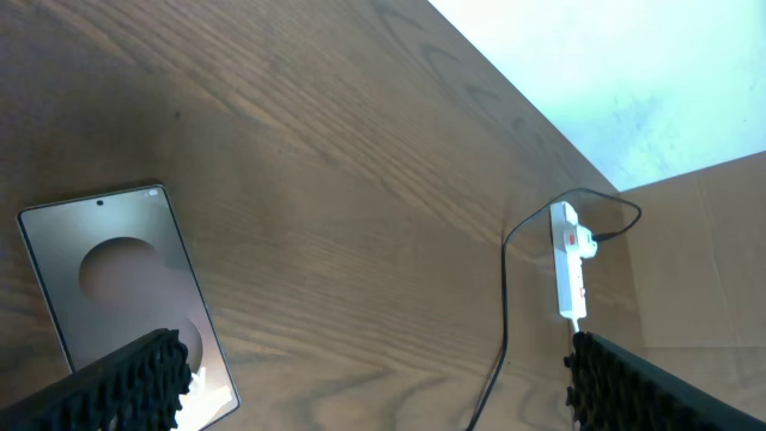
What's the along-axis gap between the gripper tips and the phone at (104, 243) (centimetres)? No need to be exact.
13 cm

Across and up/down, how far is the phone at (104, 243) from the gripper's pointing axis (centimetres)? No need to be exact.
17 cm left; 5 cm down

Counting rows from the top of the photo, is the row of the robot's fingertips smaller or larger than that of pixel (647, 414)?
smaller

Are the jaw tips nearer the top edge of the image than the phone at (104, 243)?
no

